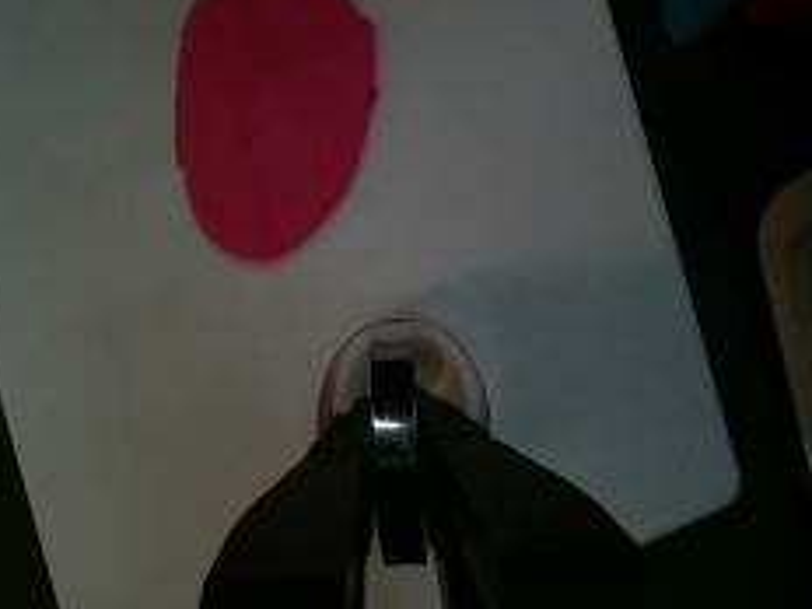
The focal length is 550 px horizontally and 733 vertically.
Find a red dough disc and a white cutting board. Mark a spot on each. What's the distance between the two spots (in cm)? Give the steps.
Red dough disc: pixel (281, 96), depth ~ 21.2 cm
White cutting board: pixel (512, 159), depth ~ 21.3 cm
Difference in the image plane ~ 9.2 cm
Depth difference = 21.3 - 21.2 = 0.1 cm
Total distance = sqrt(difference in the image plane**2 + depth difference**2) = sqrt(9.2**2 + 0.1**2) = 9.2 cm
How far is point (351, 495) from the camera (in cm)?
9.4
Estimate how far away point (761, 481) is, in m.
0.211
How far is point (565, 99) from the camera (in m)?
0.212
